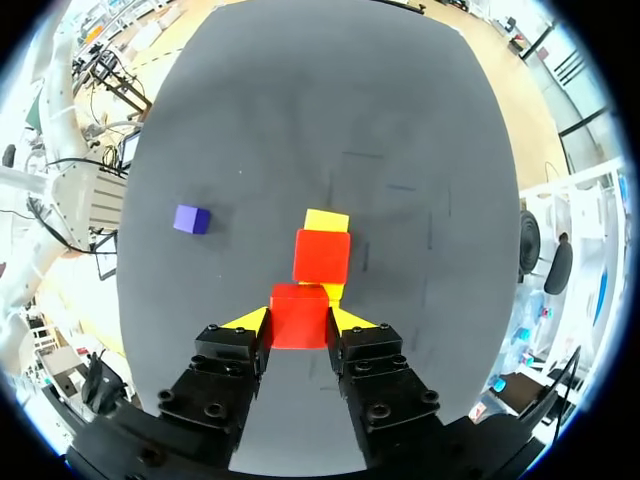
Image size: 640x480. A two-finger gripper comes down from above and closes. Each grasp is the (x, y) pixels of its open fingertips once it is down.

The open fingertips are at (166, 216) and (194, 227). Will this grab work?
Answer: No

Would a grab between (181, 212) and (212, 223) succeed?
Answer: Yes

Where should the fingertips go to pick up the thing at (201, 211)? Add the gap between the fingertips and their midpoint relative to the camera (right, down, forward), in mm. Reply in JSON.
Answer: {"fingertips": [[185, 204], [210, 234]], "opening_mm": 56, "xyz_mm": [-133, -17, 235]}

